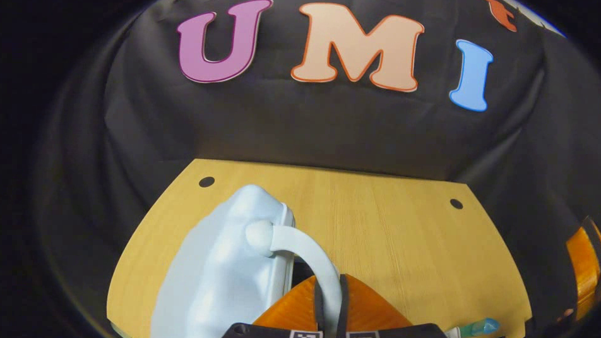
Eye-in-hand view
By my estimate, the spot at <269, 64> is 18.1 in from the camera.
Along the camera's viewing axis, the black cloth wall @ <335, 132> is 22.4 in out.
The black cloth wall @ <335, 132> lies at a distance from the spot at <303, 301> of about 20.9 in.
The depth of the wooden tabletop @ <386, 234> is 16.9 in.
The curved white handle @ <310, 259> sits 4.7 in from the camera.
In camera coordinates, the spot at <458, 237> has a depth of 16.1 in.
The range offset of the spot at <434, 313> beyond the spot at <262, 321> is 6.5 in.
